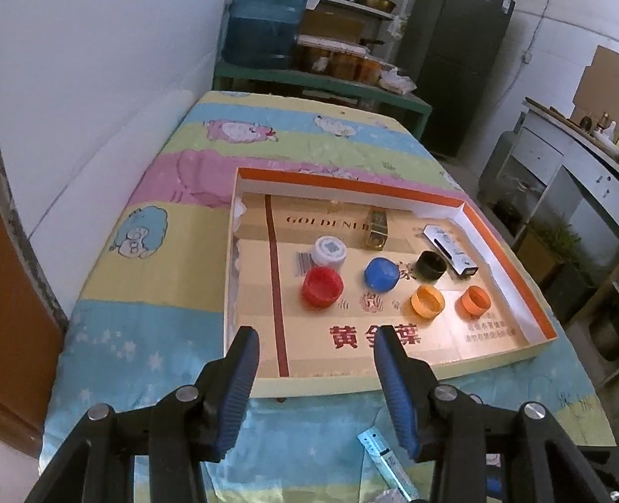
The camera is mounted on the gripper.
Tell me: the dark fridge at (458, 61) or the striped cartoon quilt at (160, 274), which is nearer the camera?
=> Of the two, the dark fridge at (458, 61) and the striped cartoon quilt at (160, 274), the one nearest the camera is the striped cartoon quilt.
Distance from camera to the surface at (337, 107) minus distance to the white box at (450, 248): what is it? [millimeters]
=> Taking the white box at (450, 248) as the reference, the surface at (337, 107) is farther away by 393 millimetres.
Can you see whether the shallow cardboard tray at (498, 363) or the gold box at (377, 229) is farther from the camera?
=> Measured from the camera, the farther of the shallow cardboard tray at (498, 363) and the gold box at (377, 229) is the gold box.
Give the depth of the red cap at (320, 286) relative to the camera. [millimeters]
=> In this image, the depth of the red cap at (320, 286) is roughly 237 millimetres.
